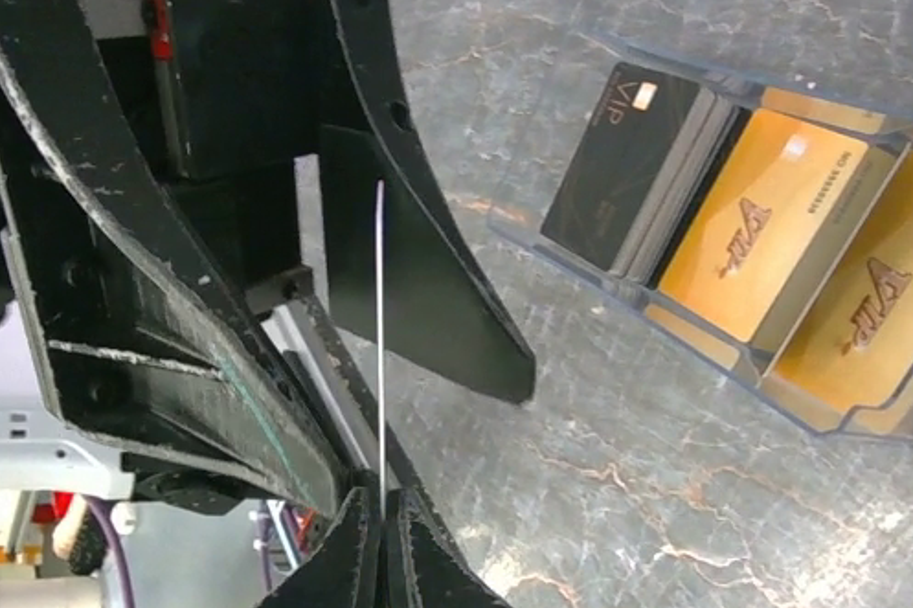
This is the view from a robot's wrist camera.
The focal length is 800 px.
Q1. If each had a box made to fit it snugly and you swapped their boxes, which would rattle around loosely, the black card @ x=647, y=96 or the card holder @ x=836, y=278? Return JSON.
A1. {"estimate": "the black card"}

Q2. Does the black card @ x=647, y=96 appear somewhere other than left of the photo's centre? Return JSON.
A2. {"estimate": "yes"}

